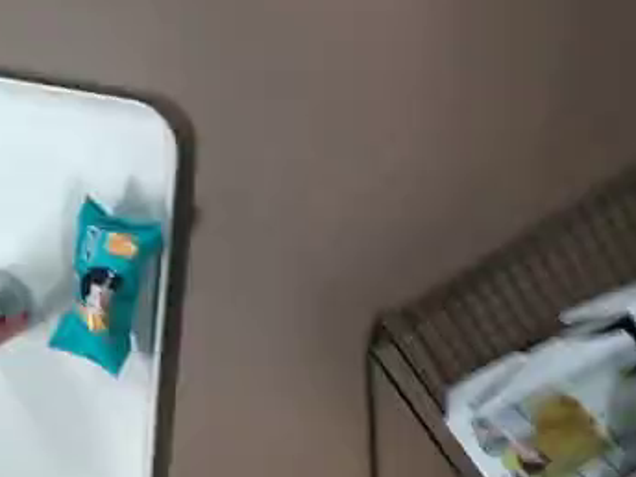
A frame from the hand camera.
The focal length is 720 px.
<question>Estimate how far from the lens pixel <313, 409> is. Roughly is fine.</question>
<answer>54 cm</answer>
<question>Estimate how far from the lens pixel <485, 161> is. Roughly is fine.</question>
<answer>47 cm</answer>
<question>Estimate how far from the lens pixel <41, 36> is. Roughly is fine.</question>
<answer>52 cm</answer>
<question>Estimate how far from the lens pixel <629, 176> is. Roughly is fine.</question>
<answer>45 cm</answer>
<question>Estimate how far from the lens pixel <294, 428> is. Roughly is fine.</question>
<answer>54 cm</answer>
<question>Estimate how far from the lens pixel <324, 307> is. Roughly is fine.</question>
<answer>52 cm</answer>
